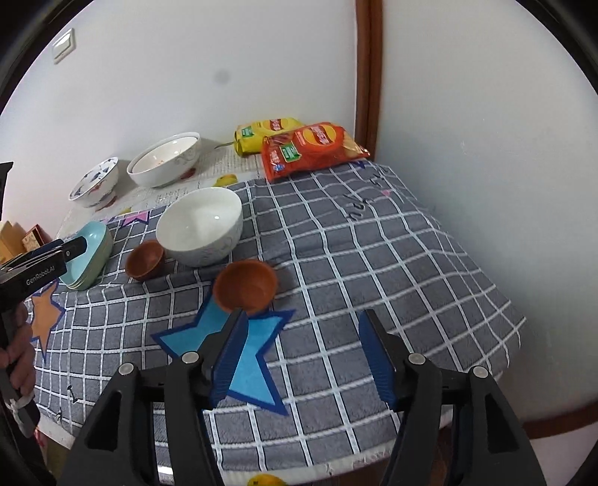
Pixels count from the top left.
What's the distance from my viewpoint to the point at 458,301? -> about 23.2cm
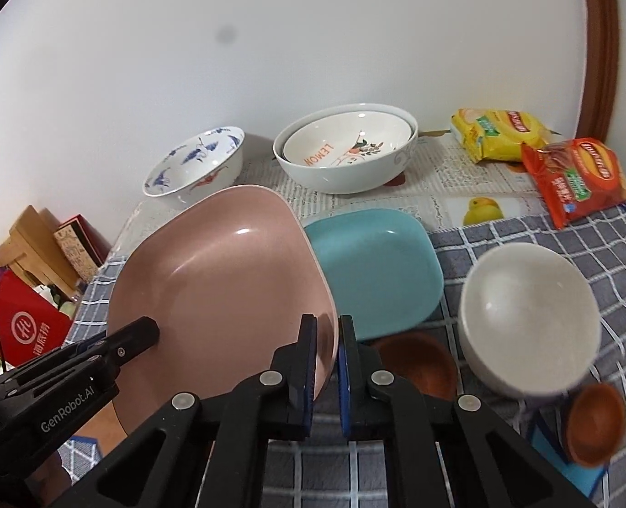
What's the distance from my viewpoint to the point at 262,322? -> about 14.7cm
